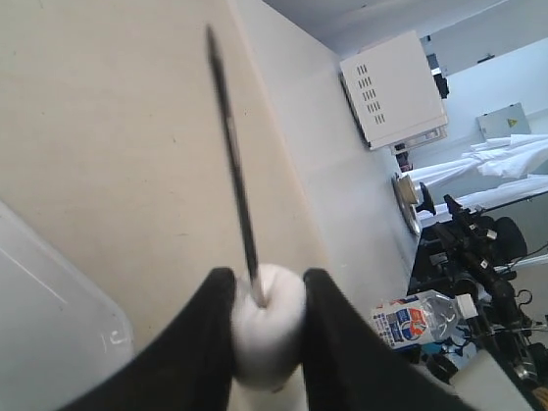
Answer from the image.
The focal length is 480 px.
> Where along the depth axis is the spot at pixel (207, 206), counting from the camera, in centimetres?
51.6 centimetres
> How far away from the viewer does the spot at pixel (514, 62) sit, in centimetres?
505.1 centimetres
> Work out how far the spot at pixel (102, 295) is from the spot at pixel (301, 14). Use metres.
1.332 metres
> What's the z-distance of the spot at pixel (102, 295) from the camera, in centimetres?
33.3 centimetres
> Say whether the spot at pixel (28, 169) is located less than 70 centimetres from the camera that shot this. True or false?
True
